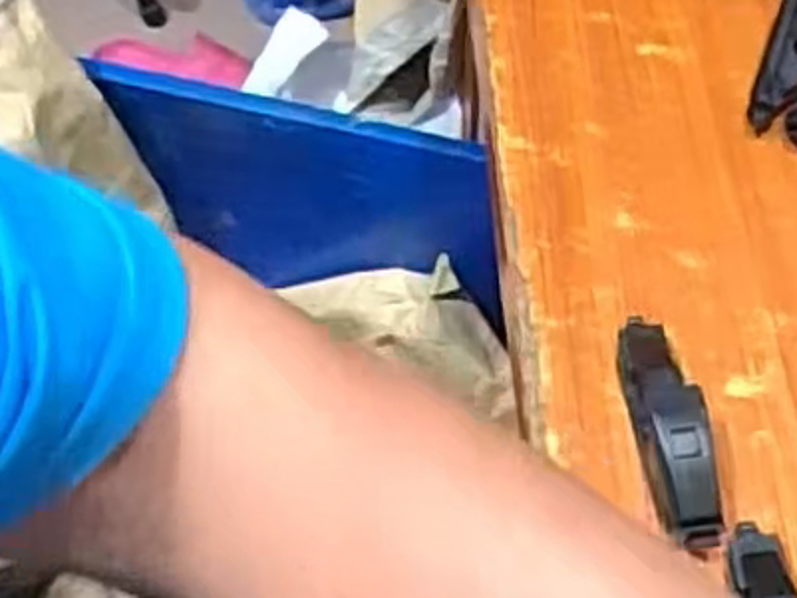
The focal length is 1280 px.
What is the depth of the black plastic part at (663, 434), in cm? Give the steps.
Edge pixels: (640, 318), (704, 551)
Actual size ≈ 7.6 cm
Size in the image = √((704 − 640)² + (551 − 318)²) = 242 px
Depth = focal length × actual size / size in the image = 1280 × 7.6 / 242 = 40.2 cm
